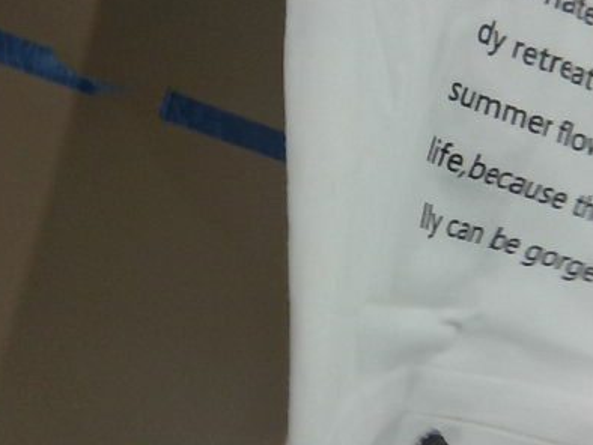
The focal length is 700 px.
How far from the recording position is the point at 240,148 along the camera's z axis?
0.262 metres

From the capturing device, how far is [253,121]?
0.856 ft

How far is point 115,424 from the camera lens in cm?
27.7

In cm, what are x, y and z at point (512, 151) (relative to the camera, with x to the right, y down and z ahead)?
(7.1, -2.4, 23.7)

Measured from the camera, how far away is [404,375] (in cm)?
24.0

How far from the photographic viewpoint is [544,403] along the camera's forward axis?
265mm

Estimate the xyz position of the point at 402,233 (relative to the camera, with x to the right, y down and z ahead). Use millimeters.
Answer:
(33, 3, 224)

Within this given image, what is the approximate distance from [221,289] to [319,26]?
129mm

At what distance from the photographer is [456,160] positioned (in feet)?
0.758

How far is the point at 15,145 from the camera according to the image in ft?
0.774

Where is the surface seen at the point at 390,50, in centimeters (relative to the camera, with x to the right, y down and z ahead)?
(2.7, -5.0, 20.2)

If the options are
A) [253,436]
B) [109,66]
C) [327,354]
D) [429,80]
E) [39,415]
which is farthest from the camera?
[253,436]

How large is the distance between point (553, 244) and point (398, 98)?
8.5 cm

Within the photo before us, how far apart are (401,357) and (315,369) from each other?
0.228ft

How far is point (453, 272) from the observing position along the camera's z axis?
0.239m

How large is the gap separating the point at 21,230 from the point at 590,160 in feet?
0.659

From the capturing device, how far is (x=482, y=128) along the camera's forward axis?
0.761 ft

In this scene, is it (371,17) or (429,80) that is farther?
(429,80)

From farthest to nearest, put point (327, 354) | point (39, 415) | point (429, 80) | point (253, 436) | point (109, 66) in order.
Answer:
point (253, 436), point (39, 415), point (109, 66), point (429, 80), point (327, 354)

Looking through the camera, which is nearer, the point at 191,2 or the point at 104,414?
the point at 191,2

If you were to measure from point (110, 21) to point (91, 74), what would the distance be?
1.9 cm

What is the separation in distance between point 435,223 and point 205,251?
9.0 cm

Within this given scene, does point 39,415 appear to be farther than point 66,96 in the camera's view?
Yes
